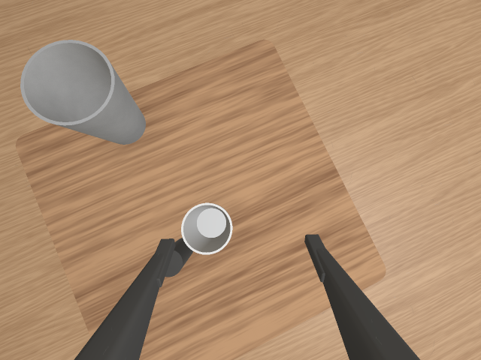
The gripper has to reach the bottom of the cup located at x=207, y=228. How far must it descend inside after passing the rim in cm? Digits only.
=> 6.5
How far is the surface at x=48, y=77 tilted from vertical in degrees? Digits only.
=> 6
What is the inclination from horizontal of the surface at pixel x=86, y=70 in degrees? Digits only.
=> 84
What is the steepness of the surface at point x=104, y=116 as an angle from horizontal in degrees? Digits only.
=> 84
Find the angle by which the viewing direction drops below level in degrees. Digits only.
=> 83
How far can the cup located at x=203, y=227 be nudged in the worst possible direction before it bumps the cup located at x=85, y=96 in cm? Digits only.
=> 12.1
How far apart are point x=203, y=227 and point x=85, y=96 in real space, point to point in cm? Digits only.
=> 21.7
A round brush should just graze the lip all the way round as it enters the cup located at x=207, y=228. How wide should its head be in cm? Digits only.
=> 4.9
